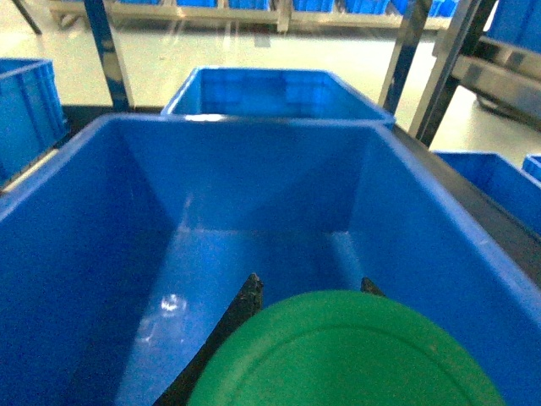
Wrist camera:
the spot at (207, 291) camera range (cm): 41
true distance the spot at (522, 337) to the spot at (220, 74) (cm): 76
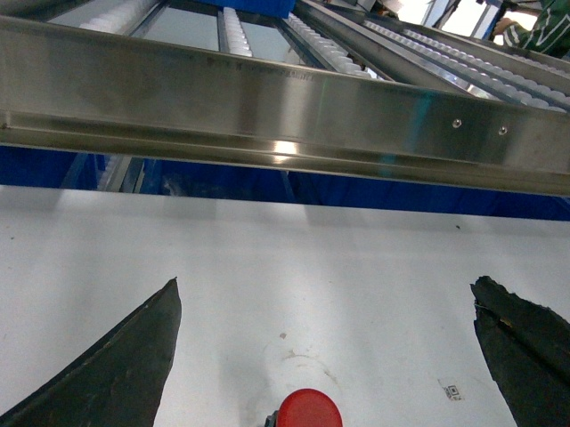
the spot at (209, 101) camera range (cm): 29
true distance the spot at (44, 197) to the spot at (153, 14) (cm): 40
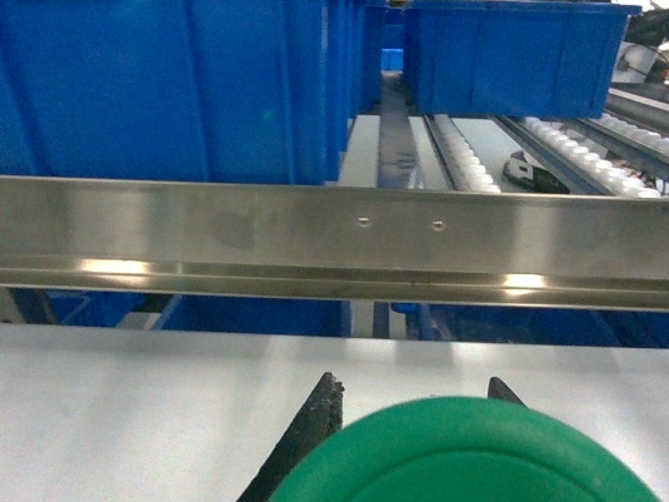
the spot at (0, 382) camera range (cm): 46
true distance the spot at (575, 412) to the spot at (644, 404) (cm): 7
